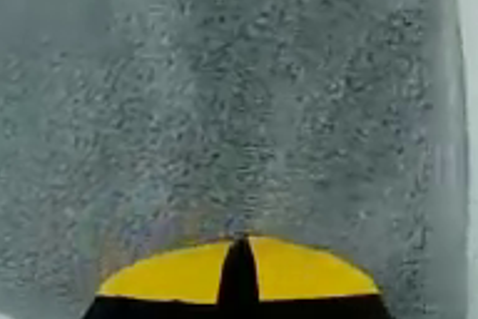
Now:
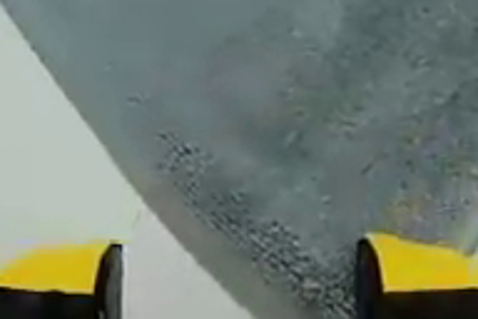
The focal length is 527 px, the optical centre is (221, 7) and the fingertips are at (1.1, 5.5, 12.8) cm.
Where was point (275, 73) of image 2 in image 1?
[162, 169]
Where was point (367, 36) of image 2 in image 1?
[226, 75]
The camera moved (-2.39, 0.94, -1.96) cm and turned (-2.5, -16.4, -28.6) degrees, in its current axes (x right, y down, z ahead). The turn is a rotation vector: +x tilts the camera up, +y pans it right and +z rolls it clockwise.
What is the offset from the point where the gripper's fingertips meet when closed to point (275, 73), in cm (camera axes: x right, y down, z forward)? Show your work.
In image 1: (162, 169)
Lens distortion: too large to triangulate
Depth by eye ≈ 15.9 cm
Right of the camera = (x − centre x) × depth ÷ focal length = (275 − 221) × 15.9 ÷ 527 = 1.6 cm
Down from the camera = (y − centre y) × depth ÷ focal length = (73 − 7) × 15.9 ÷ 527 = 2.0 cm
Offset = (right, down, depth) − fingertips = (1.6, 2.0, 15.9) − (1.1, 5.5, 12.8) = (0.5, -3.5, 3.1) cm
Would closing now pinch that exact spot? no
